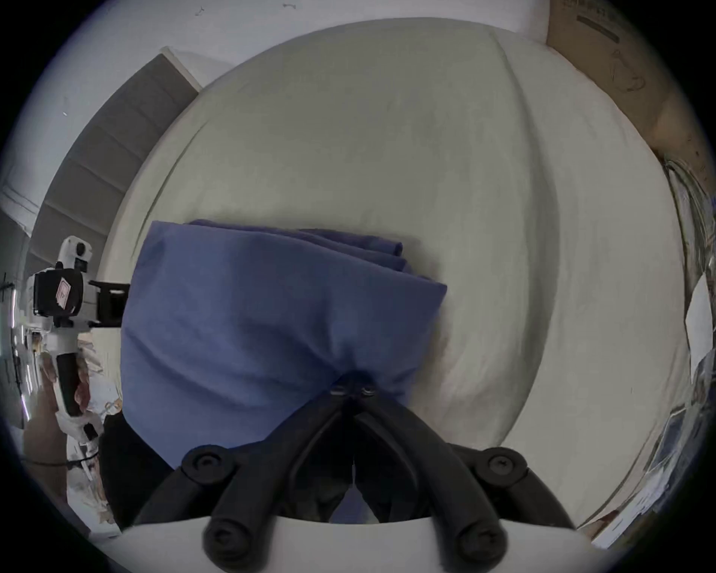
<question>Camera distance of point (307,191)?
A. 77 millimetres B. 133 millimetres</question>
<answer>B</answer>
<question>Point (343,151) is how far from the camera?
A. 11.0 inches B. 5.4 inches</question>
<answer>B</answer>
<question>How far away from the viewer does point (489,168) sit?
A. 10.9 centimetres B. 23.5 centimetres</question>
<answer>A</answer>
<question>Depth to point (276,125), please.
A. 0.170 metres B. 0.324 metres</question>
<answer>A</answer>
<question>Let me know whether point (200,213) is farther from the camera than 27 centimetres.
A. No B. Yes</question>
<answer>A</answer>
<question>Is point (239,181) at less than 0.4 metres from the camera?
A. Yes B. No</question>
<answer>A</answer>
